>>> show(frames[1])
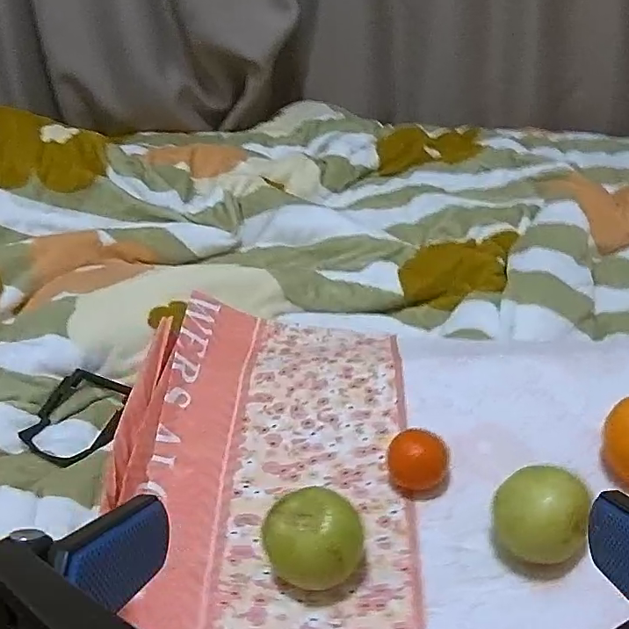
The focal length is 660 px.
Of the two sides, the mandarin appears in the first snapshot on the right.
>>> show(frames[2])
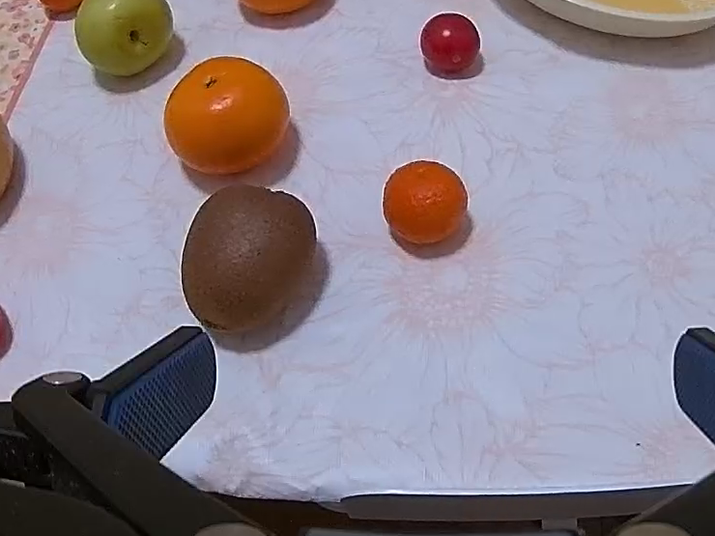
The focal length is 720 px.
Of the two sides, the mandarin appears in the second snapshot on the left.
